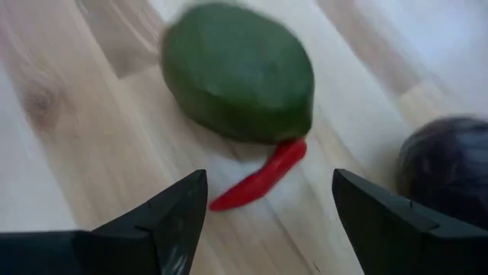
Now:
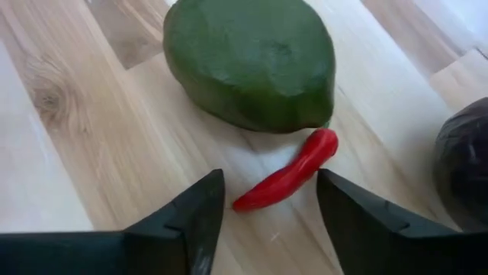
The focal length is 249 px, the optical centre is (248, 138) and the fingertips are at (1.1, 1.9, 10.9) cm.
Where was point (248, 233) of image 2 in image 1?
[228, 230]
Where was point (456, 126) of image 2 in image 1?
[415, 142]
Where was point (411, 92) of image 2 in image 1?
[378, 112]
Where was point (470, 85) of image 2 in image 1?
[426, 108]
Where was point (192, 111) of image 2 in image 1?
[181, 119]
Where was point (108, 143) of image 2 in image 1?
[98, 147]
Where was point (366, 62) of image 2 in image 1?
[340, 84]
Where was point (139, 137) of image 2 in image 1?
[129, 143]
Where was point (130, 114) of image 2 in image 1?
[120, 120]
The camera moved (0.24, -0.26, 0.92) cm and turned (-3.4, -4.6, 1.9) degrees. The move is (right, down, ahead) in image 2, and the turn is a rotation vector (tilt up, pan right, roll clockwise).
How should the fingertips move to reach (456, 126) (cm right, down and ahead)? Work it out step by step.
In image 1: (415, 142)
Lens distortion: small, but there's too little parallax to triangulate reliably
Depth by eye ≈ 9.0 cm
Right of the camera = (x − centre x) × depth / focal length = (456 − 248) × 9.0 / 249 = 7.5 cm
Down from the camera = (y − centre y) × depth / focal length = (126 − 138) × 9.0 / 249 = -0.4 cm
From the fingertips = (right, down, depth) − fingertips = (7.5, -0.4, 9.0) − (1.1, 1.9, 10.9) = (6.4, -2.3, -1.9) cm
Would closing now pinch that exact spot? no
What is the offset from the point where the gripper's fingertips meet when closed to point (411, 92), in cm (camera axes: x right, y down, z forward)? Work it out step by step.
In image 1: (378, 112)
Lens distortion: small
Without the rotation = (378, 112) rotated by (3.4, 4.6, -1.9) degrees = (405, 90)
Parallax in x = 405 − 411 = -6 px, too small to triangulate
Depth by eye ≈ 12.7 cm
Right of the camera = (x − centre x) × depth / focal length = (411 − 248) × 12.7 / 249 = 8.3 cm
Down from the camera = (y − centre y) × depth / focal length = (92 − 138) × 12.7 / 249 = -2.3 cm
From the fingertips = (right, down, depth) − fingertips = (8.3, -2.3, 12.7) − (1.1, 1.9, 10.9) = (7.2, -4.2, 1.8) cm
Would closing now pinch that exact spot? no
